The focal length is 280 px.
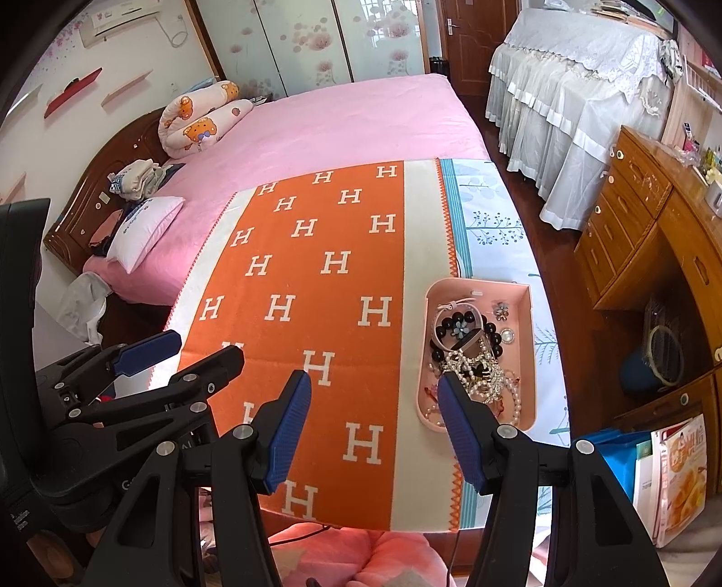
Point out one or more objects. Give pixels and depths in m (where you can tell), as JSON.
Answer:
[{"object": "food package", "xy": [680, 470]}, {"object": "pink tray", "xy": [480, 285], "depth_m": 0.327}]

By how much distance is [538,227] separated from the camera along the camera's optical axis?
1267 mm

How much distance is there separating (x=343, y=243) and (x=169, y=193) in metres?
1.376

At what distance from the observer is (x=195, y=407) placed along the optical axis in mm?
88

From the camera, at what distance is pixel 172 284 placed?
0.919 meters

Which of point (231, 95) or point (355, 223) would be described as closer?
point (355, 223)

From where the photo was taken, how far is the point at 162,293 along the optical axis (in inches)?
38.62

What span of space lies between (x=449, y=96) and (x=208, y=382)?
166.8 cm

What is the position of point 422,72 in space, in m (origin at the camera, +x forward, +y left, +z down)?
(2.066, -0.566, -2.198)

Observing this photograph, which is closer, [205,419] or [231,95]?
[205,419]

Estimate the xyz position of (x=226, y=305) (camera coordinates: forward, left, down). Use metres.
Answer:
(0.455, 0.239, 0.018)

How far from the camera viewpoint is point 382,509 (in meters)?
0.239

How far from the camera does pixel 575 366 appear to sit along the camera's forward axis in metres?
0.849

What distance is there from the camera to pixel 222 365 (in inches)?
5.40

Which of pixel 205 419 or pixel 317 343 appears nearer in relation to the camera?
pixel 205 419

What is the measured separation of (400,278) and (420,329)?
0.088 m

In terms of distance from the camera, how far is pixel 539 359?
0.296 m

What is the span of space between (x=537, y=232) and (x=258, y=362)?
1457 mm
